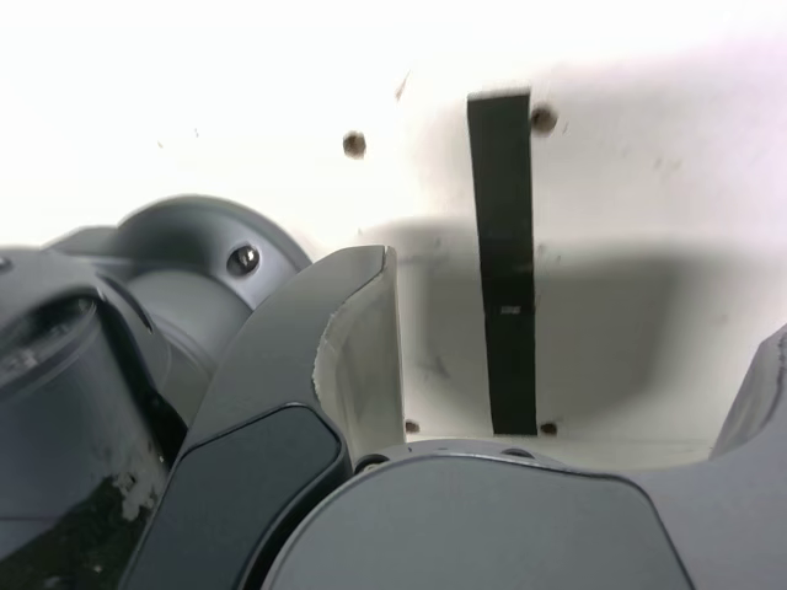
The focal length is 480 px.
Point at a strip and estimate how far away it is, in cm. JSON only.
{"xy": [504, 264], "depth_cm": 18.3}
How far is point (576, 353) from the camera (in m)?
0.20
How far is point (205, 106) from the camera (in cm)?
17.3
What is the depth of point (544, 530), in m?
0.05
